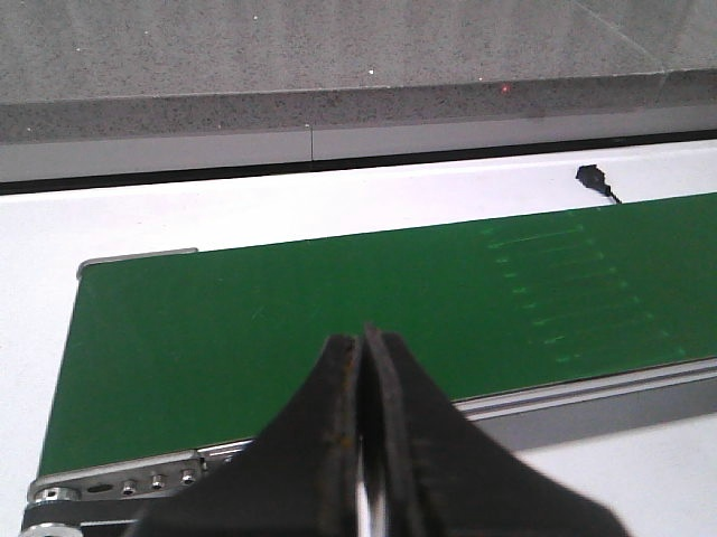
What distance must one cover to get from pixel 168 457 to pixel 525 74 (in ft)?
1.557

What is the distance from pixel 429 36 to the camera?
2.050 ft

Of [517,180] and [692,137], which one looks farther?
[692,137]

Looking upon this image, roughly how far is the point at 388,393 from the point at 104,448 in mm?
251

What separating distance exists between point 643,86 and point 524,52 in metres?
0.129

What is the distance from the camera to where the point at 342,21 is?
0.649 metres

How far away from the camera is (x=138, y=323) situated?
0.346m

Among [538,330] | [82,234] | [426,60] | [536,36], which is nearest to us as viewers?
[538,330]

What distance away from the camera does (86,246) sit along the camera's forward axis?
1.616 ft

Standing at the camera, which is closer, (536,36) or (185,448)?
(185,448)

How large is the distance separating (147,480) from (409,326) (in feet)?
0.557

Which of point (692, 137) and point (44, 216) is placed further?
point (692, 137)

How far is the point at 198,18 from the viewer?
0.644m

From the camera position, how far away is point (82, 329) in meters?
0.341

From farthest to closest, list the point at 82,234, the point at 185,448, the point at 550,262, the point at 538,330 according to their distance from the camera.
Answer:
the point at 82,234 > the point at 550,262 > the point at 538,330 > the point at 185,448

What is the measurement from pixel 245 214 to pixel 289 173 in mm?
77

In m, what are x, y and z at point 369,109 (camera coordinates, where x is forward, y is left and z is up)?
(0.543, -0.010, 0.133)

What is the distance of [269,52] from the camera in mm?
580

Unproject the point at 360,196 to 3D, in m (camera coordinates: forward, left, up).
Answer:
(0.559, -0.001, 0.048)

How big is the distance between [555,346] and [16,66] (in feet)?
1.795

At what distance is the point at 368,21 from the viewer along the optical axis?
0.651 metres

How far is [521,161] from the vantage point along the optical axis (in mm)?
615

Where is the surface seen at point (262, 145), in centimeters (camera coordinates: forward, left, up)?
(56.5, 9.9, 10.0)
